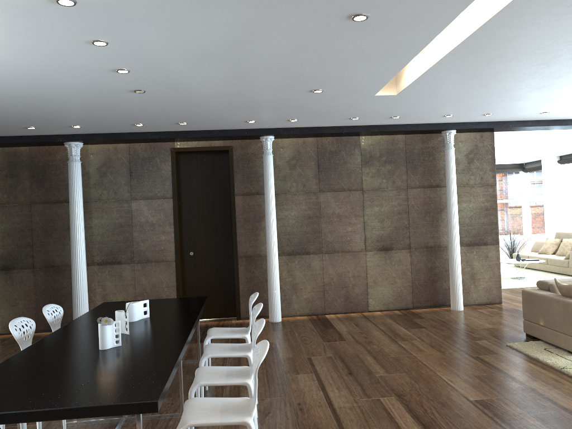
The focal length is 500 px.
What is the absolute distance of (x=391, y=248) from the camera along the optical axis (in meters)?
8.17

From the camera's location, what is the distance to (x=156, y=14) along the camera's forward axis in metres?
3.27

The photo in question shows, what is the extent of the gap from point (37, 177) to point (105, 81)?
3.73 m

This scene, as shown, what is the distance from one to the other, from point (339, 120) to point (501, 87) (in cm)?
228

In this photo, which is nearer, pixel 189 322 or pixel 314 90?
pixel 189 322

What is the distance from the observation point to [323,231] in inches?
318

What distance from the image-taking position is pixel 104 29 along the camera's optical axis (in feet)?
11.5

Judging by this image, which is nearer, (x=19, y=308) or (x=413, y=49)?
(x=413, y=49)

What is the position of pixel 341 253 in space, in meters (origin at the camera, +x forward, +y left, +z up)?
(8.11, -0.90, -0.64)

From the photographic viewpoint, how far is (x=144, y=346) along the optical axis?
3.60m

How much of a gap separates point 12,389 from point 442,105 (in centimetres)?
571

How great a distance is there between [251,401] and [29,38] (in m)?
2.99

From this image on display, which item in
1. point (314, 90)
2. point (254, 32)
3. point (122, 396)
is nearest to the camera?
point (122, 396)

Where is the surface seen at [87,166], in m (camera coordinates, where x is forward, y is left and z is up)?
(7.78, 3.12, 0.76)

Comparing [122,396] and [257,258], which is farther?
[257,258]

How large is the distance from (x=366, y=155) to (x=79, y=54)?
5.15 metres

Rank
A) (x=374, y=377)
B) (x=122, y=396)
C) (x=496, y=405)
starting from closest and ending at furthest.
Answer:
(x=122, y=396), (x=496, y=405), (x=374, y=377)

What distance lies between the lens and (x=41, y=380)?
2886mm

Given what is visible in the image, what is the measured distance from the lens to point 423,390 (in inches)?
176

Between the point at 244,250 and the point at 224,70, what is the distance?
154 inches

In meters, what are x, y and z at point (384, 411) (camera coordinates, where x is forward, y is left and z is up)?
(4.04, -0.80, -1.61)

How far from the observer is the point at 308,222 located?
806 centimetres

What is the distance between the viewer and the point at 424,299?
8.21m
